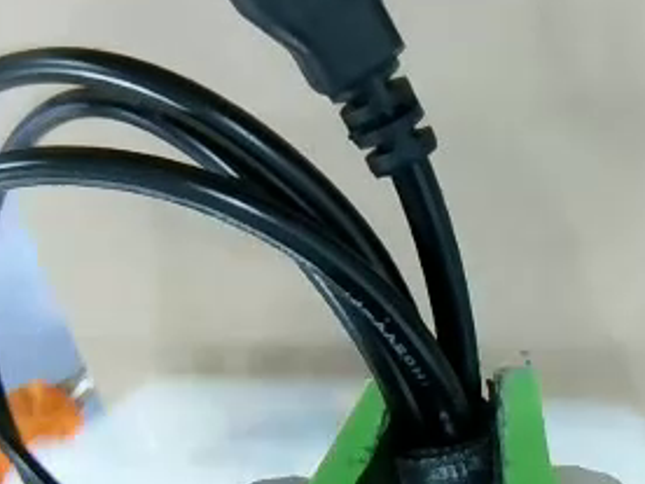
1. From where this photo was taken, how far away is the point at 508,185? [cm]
33.8
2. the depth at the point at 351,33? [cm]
11.7
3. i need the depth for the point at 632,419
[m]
0.359
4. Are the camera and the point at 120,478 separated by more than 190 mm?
Yes
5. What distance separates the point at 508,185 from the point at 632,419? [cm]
12.4
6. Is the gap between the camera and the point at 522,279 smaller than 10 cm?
No
